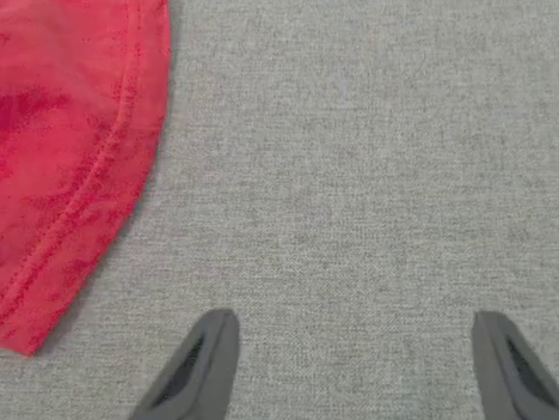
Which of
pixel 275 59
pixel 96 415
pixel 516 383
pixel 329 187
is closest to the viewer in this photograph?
pixel 516 383

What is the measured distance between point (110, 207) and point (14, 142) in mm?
38

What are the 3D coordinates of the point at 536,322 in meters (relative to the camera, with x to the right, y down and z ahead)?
(0.079, 0.034, 0.171)

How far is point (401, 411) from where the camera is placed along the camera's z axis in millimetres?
167

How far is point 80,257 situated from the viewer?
203 mm

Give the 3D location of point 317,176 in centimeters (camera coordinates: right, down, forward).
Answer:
(1.3, -1.2, 21.0)

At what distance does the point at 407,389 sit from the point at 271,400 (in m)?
0.041

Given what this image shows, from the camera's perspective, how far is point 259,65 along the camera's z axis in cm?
24.6

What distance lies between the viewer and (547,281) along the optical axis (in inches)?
6.96

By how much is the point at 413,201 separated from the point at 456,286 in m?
0.034

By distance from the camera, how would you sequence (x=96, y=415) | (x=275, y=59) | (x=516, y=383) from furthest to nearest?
(x=275, y=59), (x=96, y=415), (x=516, y=383)

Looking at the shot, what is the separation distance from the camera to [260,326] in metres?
0.185

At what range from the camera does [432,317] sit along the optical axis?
0.581ft

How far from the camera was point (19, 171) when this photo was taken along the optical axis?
20.9cm

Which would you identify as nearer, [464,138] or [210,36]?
[464,138]

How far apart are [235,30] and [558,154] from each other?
0.468 ft

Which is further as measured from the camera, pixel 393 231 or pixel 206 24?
pixel 206 24

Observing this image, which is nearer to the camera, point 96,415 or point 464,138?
point 96,415

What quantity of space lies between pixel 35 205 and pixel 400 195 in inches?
4.77

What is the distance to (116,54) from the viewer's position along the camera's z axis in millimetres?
245

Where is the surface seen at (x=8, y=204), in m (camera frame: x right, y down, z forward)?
(-0.087, -0.001, 0.205)

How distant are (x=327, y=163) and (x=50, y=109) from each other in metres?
0.097

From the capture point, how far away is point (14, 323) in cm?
19.2
